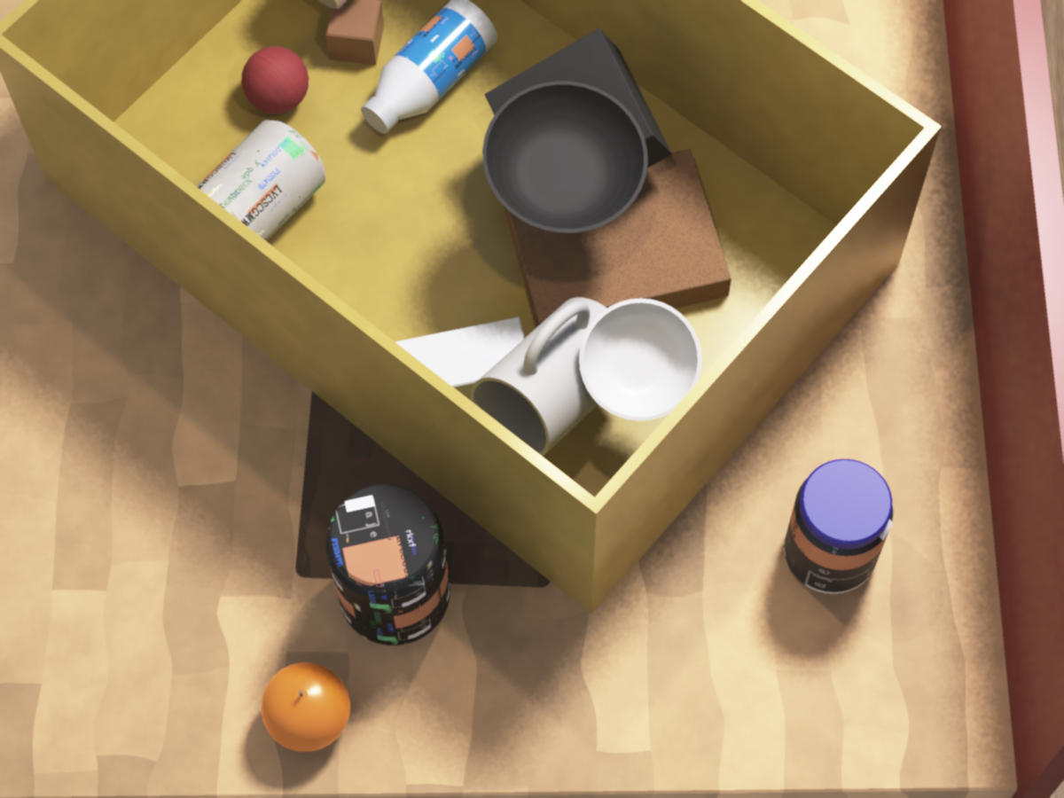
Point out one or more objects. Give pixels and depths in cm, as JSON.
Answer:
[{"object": "bottle", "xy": [430, 64], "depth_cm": 191.3}, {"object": "ball", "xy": [275, 80], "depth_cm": 190.6}]

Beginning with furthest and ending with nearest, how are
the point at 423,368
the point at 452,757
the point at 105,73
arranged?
the point at 105,73, the point at 452,757, the point at 423,368

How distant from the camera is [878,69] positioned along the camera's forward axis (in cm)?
197.0

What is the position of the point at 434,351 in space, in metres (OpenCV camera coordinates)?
(-0.078, -0.038, 1.821)

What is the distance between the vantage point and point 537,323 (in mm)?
1851

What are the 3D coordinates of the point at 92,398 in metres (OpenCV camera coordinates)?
(-0.355, 0.000, 1.852)

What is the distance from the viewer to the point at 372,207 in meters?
1.917

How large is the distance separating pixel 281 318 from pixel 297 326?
0.068 ft

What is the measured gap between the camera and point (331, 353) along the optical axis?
1.730 metres

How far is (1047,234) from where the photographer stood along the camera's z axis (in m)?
1.623

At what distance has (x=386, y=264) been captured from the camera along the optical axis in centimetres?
189.5

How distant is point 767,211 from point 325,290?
444 mm

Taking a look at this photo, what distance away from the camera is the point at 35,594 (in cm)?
178.6

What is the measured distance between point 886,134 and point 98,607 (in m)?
0.708

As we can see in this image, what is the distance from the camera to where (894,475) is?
5.969 ft

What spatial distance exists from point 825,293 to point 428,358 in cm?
32.0

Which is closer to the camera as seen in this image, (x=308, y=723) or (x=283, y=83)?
(x=308, y=723)

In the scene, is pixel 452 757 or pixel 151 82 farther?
pixel 151 82
